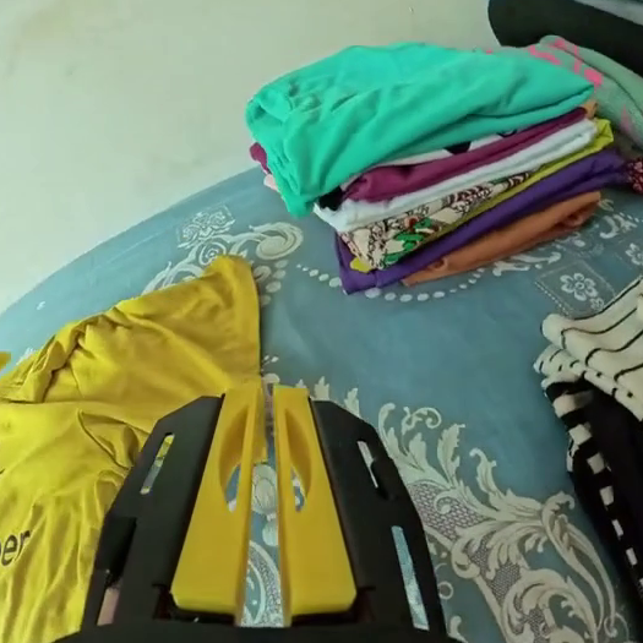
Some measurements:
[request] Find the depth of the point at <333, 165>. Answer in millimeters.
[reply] 297 mm
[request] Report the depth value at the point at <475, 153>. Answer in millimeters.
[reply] 308 mm
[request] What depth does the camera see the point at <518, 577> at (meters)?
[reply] 0.168 m
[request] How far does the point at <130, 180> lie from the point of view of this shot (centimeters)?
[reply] 71.6 cm
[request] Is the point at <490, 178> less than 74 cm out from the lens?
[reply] Yep
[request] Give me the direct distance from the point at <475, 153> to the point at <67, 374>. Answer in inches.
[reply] 23.3 in
